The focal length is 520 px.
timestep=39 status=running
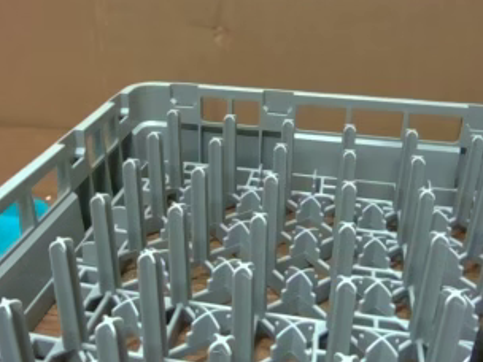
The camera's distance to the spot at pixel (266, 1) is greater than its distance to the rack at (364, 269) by 15.9 cm.
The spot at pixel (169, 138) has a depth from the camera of 50.0 cm.
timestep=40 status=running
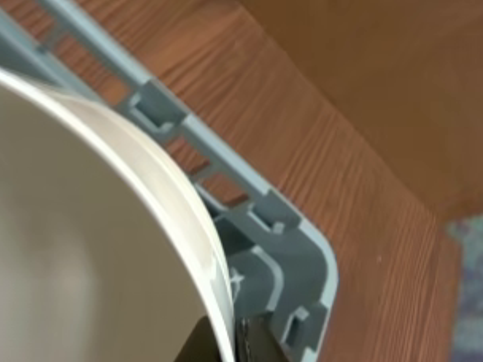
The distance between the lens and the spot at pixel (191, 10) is 46.7 cm.
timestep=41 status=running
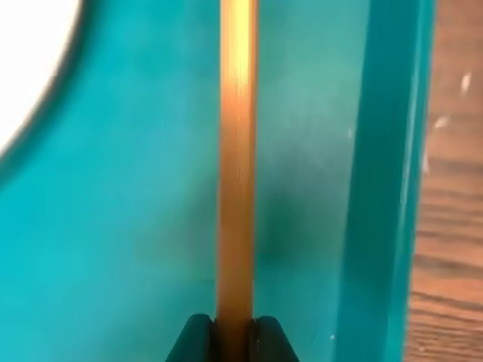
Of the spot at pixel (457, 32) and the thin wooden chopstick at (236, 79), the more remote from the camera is the spot at pixel (457, 32).
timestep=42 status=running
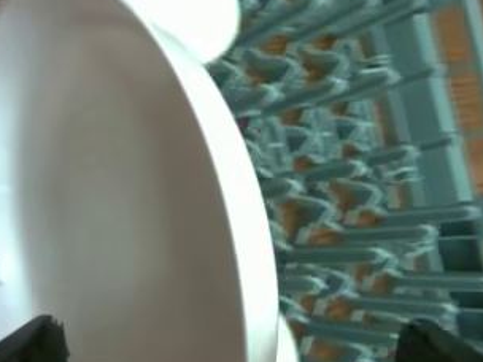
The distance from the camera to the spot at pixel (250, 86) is 36.7 cm.
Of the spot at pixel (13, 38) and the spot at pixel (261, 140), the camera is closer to the spot at pixel (13, 38).
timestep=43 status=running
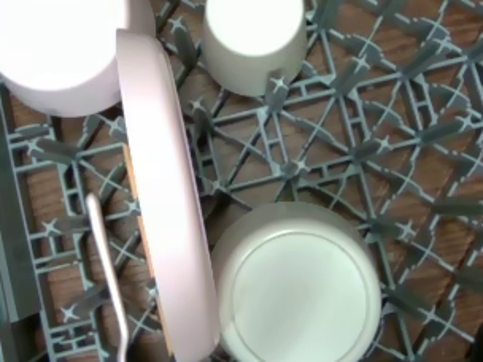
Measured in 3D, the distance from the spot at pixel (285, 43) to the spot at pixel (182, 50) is 10.4 cm.
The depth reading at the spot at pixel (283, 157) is 39.0 cm.
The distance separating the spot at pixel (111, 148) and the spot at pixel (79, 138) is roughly 2.6 cm.
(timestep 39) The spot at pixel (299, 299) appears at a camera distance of 35.7 cm.
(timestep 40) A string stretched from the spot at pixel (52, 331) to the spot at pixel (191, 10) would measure 38.2 cm.
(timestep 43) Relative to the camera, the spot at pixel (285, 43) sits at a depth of 29.6 cm.
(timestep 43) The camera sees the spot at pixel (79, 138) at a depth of 39.0 cm.
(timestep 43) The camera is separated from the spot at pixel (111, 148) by 39.1 cm.
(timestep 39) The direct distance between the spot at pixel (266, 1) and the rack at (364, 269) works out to 31.4 cm.
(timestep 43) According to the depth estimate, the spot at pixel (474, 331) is 38.7 cm from the camera.
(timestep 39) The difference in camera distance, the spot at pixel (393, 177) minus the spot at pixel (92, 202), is 14.8 cm.
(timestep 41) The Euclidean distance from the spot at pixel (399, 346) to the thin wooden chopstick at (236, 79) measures 9.1 cm.
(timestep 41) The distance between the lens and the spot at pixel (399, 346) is 14.0 cm.
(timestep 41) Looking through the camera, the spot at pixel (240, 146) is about 9.1 cm away.
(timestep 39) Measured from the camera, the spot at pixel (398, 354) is 31.7 cm away.
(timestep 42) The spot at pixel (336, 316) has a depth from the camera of 39.2 cm.
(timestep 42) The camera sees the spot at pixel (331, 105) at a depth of 40.4 cm.
